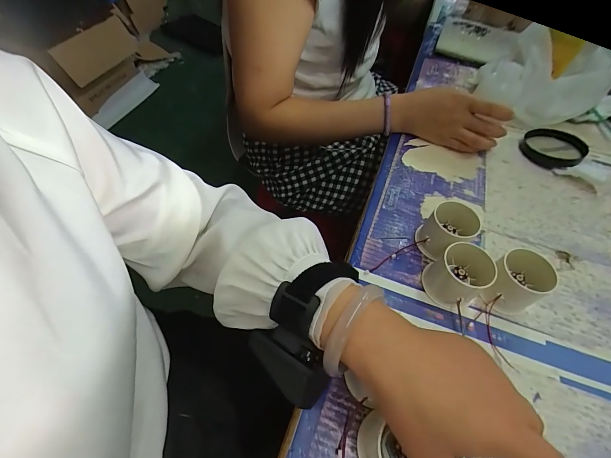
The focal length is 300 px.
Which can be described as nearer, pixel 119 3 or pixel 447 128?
pixel 447 128

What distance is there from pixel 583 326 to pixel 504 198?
0.586 ft

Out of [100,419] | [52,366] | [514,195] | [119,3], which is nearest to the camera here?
[52,366]

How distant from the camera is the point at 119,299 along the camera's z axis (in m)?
0.194

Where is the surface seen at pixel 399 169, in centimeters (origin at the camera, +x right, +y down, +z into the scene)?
(13.7, -8.7, 44.5)

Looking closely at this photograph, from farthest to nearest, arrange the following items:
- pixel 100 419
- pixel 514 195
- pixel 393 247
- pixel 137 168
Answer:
pixel 514 195
pixel 393 247
pixel 137 168
pixel 100 419

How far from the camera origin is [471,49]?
2.213 ft

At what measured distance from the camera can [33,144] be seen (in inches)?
6.24

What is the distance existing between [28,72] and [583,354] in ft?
1.630

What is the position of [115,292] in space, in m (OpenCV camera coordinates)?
(-0.120, 0.041, 0.192)

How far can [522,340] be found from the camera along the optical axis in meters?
0.308

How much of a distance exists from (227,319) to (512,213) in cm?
38.6

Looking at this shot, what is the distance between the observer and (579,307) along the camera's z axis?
33.1 cm

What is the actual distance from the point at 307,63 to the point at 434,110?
0.211 metres

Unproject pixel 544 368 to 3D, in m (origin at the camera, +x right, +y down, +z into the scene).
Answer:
(0.230, 0.135, 0.293)

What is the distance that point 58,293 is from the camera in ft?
0.543

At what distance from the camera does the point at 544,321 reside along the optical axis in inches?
12.56

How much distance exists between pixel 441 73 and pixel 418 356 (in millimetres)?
610

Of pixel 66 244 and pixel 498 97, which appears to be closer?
pixel 66 244

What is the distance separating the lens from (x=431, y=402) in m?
0.172

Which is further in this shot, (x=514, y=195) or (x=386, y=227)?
(x=514, y=195)

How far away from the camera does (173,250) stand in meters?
0.253

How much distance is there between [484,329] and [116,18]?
201.0cm
